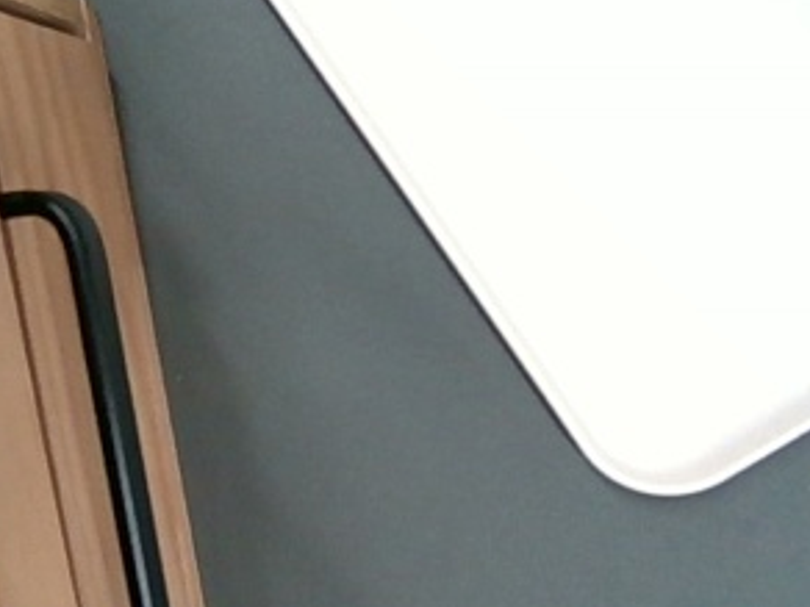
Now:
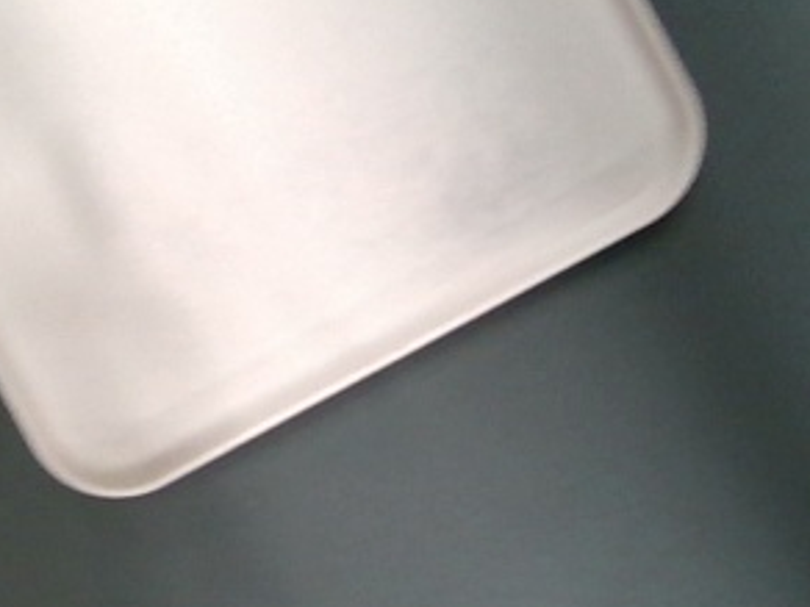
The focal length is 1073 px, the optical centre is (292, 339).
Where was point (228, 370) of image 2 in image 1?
[787, 353]
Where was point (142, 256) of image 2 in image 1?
[682, 246]
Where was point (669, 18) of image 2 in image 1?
out of view
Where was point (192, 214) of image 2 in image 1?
[734, 196]
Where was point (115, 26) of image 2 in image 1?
[629, 9]
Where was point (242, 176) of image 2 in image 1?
[786, 148]
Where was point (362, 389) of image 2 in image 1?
out of view
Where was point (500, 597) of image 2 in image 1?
out of view
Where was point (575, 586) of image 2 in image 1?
out of view
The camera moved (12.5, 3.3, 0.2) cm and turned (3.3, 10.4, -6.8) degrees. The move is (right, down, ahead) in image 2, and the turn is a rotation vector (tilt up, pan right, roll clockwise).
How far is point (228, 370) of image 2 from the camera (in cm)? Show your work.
Match in image 1: (787, 353)
Lens distortion: small
Without the rotation = (787, 353) rotated by (-3.3, -10.4, 6.8) degrees = (560, 456)
Shift in x = 560 - 228 = 332 px
Pixels from centre = 560 - 292 = 268 px
Depth = (focal length · move right - pixels from centre · move ahead) / shift = (1073 · 12.5 - 268 · 0.2) / 332 = (13412.5 - 53.6) / 332 = 13358.9 / 332 = 40.2 cm
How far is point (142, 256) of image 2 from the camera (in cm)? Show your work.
Match in image 1: (682, 246)
Lens distortion: small
Without the rotation = (682, 246) rotated by (-3.3, -10.4, 6.8) degrees = (477, 344)
Shift in x = 477 - 142 = 335 px
Pixels from centre = 477 - 292 = 185 px
Depth = (focal length · move right - pixels from centre · move ahead) / shift = (1073 · 12.5 - 185 · 0.2) / 335 = (13412.5 - 37) / 335 = 13375.5 / 335 = 39.9 cm
